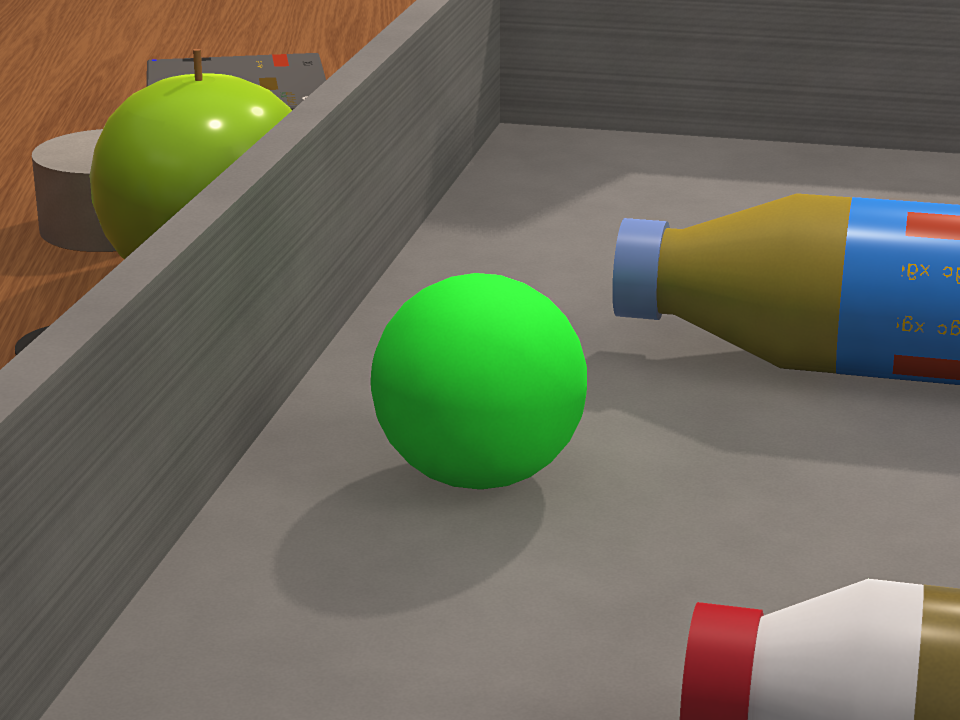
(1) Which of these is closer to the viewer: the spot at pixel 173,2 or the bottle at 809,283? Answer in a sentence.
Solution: The bottle at 809,283 is nearer.
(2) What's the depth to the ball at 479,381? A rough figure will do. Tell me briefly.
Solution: Estimated at 481 millimetres.
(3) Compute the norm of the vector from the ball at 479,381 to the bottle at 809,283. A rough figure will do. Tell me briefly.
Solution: Estimated: 121 millimetres.
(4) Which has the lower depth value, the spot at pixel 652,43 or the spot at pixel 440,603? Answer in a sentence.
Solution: The spot at pixel 440,603 is closest.
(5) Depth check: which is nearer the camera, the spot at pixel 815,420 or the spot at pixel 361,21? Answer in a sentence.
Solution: The spot at pixel 815,420 is closest.
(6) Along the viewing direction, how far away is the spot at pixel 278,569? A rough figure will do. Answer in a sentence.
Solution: I'd estimate 476 millimetres.
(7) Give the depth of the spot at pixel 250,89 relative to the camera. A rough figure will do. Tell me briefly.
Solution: Estimated at 634 millimetres.
